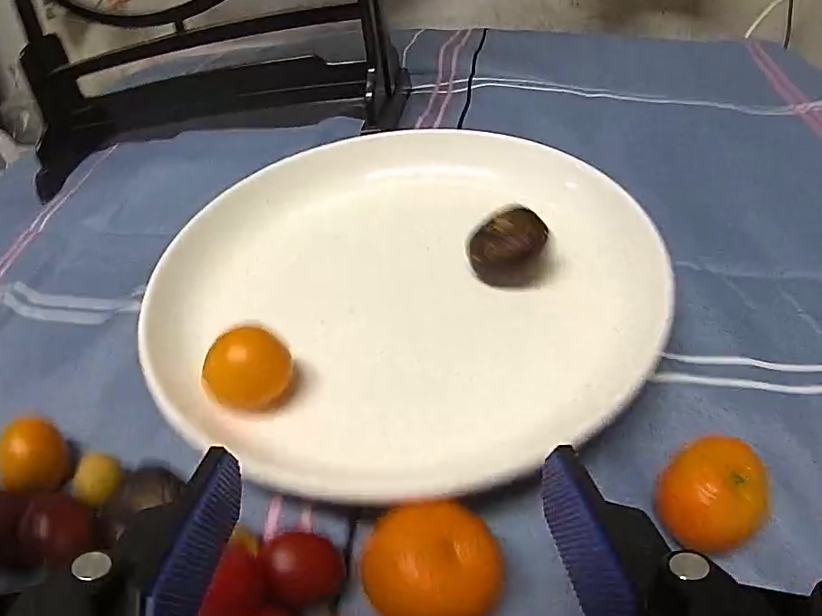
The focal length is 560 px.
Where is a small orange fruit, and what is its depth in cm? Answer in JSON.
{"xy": [714, 482], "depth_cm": 16.0}
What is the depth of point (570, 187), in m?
0.303
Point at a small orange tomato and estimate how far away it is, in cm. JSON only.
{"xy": [246, 373], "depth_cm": 22.5}
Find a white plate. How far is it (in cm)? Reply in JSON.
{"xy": [437, 384], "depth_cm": 24.0}
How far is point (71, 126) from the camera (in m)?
0.491
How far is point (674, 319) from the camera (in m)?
0.251
